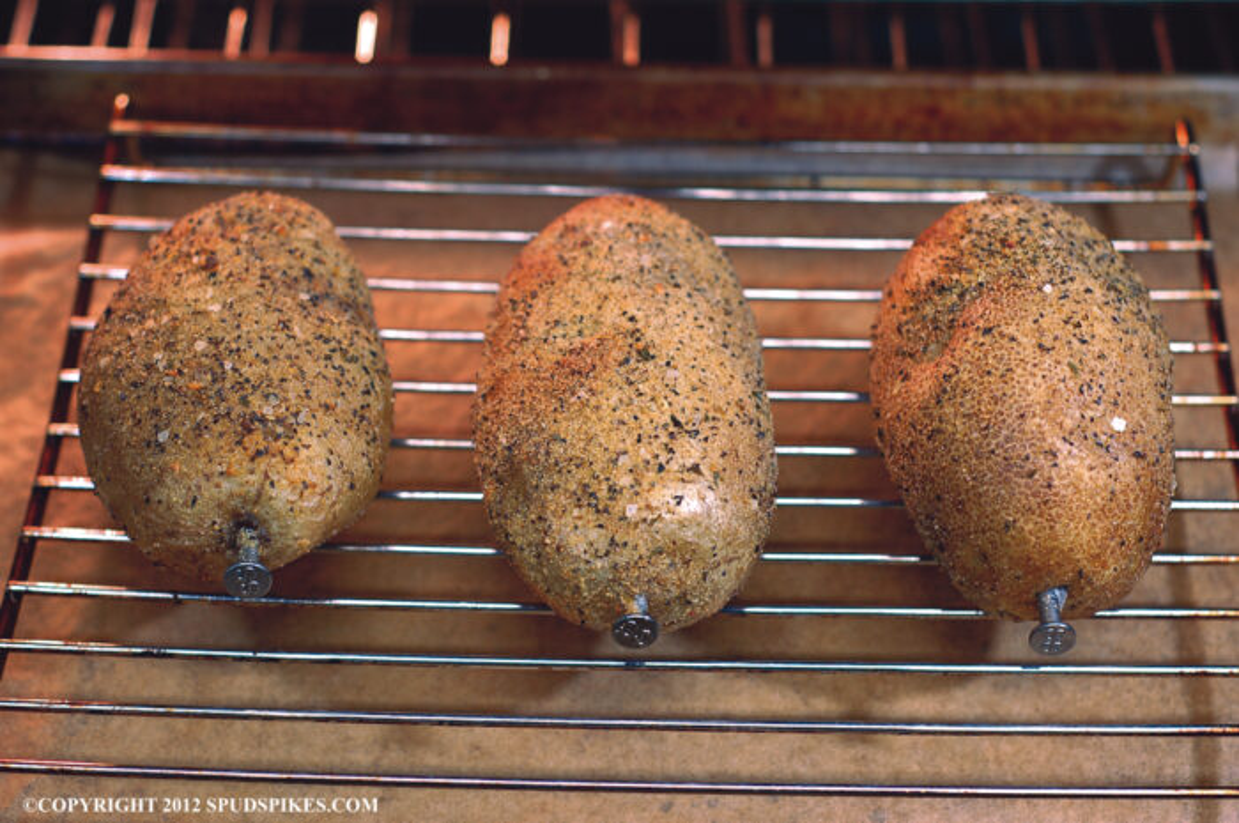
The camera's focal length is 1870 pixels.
How far does the shiny metal bar at (769, 344) lie from the point of view of this shot?
Somewhere near 46.9 cm.
How far does the point at (790, 411) lie from the point of view of this shot?
Somewhere near 47.6 cm.
How far does the point at (632, 211) lie from the point of view of this shot?
Somewhere near 44.1 cm.
How far does the point at (926, 592) lie from the point of view of this shot?
Somewhere near 45.0 cm.
